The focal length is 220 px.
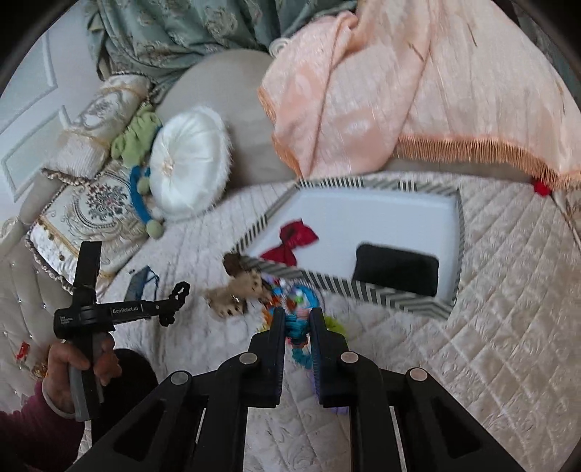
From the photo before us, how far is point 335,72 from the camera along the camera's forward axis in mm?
381

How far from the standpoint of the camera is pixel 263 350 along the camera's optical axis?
87mm

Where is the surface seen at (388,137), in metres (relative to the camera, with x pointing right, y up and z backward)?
(0.195, 0.246, -0.379)

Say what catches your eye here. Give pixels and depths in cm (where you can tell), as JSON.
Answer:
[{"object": "chevron-striped tray", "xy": [363, 288], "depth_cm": 23.1}, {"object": "red bow", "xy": [292, 241], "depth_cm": 35.5}, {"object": "multicoloured bead bracelet", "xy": [298, 328]}, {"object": "peach blanket", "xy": [417, 90], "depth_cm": 29.3}, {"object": "white round cushion", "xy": [189, 163], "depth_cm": 55.9}]

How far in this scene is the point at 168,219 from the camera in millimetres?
702

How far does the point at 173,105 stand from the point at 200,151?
1.284 ft

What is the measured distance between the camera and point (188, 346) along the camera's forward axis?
0.941ft

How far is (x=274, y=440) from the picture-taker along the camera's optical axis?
164 millimetres

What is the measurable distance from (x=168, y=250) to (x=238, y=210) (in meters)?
0.227

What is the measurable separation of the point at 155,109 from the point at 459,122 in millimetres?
1108

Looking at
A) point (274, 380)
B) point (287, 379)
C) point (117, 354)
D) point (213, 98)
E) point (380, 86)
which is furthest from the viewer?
point (213, 98)

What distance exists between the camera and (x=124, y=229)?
0.628 m

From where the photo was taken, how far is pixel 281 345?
0.091m

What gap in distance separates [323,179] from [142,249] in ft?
2.105

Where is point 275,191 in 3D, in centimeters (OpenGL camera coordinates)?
(-4.7, 17.6, -57.5)

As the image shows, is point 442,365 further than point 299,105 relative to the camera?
No

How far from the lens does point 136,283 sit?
479 millimetres

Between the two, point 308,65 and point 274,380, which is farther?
point 308,65
